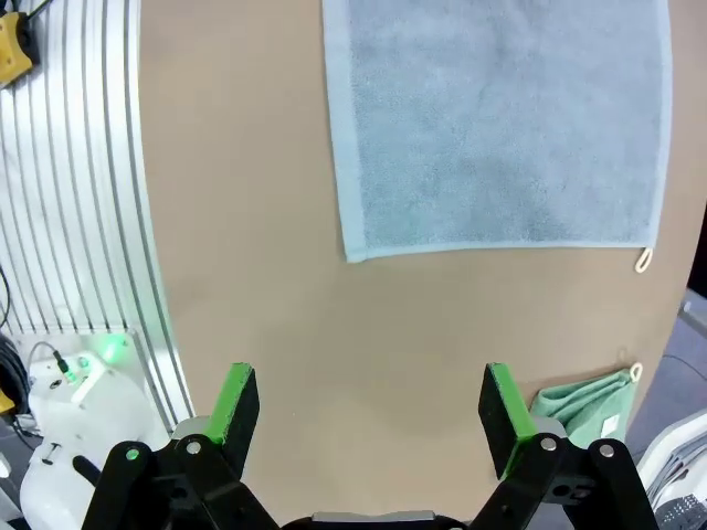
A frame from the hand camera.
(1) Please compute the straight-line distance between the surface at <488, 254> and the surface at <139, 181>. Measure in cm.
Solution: 38.8 cm
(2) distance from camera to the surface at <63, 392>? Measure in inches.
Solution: 16.8 in
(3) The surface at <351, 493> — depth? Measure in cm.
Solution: 45.4 cm
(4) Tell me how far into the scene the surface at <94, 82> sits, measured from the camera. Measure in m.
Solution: 0.358 m
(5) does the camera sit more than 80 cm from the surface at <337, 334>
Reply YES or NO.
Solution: NO
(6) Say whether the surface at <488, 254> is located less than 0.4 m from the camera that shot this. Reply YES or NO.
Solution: YES
